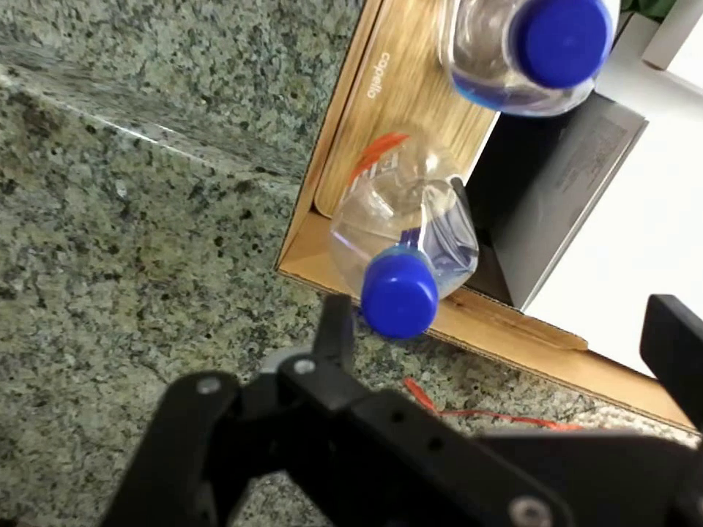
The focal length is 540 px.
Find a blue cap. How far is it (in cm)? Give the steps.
Location: (562, 31)
Endpoints: (512, 44), (611, 44)
Size in the image = 611 − 512 = 99 px
Actual size ≈ 2.9 cm
Depth = focal length × actual size ÷ size in the image = 540 × 2.9 ÷ 99 = 15.8 cm
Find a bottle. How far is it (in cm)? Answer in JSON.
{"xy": [402, 233], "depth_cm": 24.1}
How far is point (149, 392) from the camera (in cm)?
52.0
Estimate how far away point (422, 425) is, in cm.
9.0
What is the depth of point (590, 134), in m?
0.36
